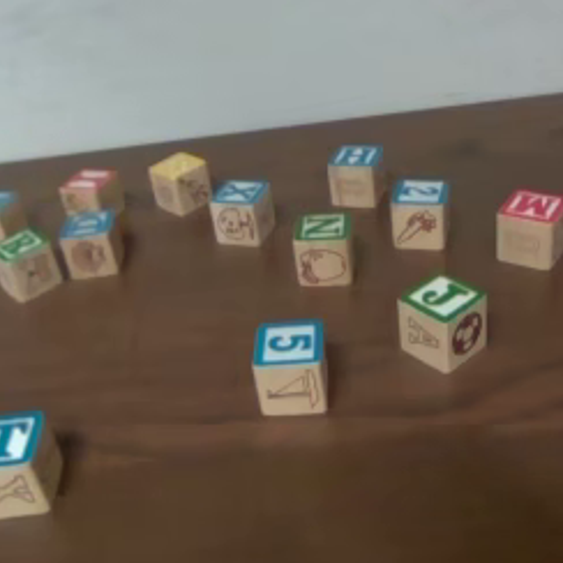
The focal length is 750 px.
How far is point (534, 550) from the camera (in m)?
0.26
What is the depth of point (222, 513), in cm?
29.8
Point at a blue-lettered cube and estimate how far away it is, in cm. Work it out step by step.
Position in the image: (12, 460)
Endpoints: (5, 416), (17, 515)
Size in pixels = √((17 - 5)² + (515 - 416)²) = 100 px
Real size ≈ 4.0 cm
Distance from the camera = focal length × real size / size in pixels = 750 × 4.0 / 100 = 30.0 cm
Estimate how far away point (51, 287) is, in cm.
45.9
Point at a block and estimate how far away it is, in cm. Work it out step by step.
Position in the image: (444, 308)
Endpoints: (441, 275), (441, 370)
Size in pixels = 370 - 275 = 95 px
Real size ≈ 4.4 cm
Distance from the camera = focal length × real size / size in pixels = 750 × 4.4 / 95 = 34.7 cm
